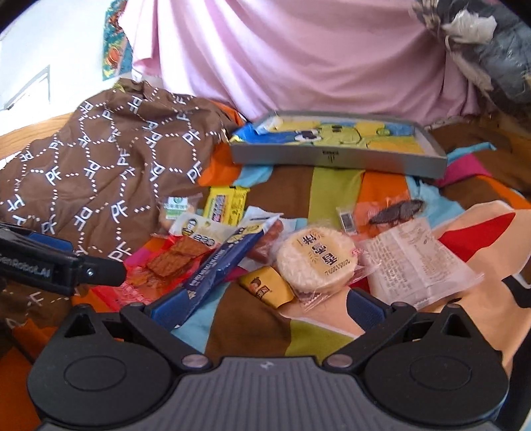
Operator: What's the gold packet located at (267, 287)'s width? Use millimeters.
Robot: about 29 millimeters
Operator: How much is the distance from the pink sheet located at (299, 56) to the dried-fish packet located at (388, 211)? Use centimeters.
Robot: about 44.7 centimeters
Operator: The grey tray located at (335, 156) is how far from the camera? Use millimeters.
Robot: about 335 millimeters
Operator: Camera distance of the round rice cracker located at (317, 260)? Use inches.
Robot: about 8.1 inches
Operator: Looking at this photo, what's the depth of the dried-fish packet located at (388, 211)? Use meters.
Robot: about 0.282 meters
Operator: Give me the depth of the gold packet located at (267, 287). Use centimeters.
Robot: about 20.6 centimeters
